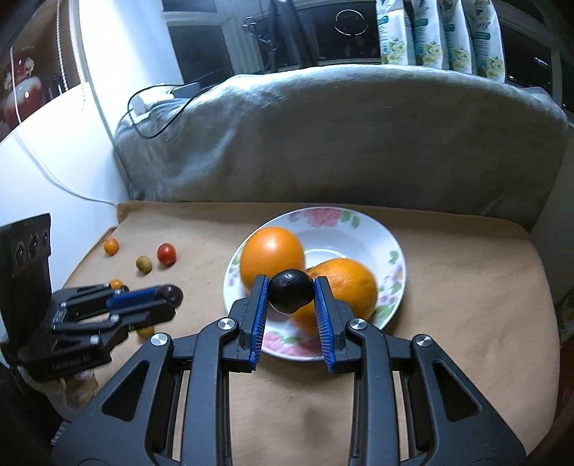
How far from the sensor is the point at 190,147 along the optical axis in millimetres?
302

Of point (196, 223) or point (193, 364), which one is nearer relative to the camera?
point (193, 364)

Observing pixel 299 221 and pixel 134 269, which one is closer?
pixel 299 221

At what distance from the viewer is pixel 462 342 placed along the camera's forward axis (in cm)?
13.2

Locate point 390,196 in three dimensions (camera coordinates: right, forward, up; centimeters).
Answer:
(12.5, 25.2, 3.7)

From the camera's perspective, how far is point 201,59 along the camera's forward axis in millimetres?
707

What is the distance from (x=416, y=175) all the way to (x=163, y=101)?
15.57 inches

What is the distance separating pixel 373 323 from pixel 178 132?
358mm

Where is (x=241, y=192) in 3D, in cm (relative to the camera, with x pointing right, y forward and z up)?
(-6.9, 31.4, 5.0)

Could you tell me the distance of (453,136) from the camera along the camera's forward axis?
170 mm

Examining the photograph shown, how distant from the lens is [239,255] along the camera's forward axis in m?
0.244

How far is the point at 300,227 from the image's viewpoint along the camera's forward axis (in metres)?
0.268

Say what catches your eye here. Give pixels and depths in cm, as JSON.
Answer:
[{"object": "black round fruit", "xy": [291, 296], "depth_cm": 11.0}, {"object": "plate", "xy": [389, 247], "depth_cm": 20.4}]

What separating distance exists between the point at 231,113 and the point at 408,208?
253 millimetres

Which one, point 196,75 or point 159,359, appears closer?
point 159,359

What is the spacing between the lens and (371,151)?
22.2 cm

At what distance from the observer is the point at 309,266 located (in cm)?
24.0
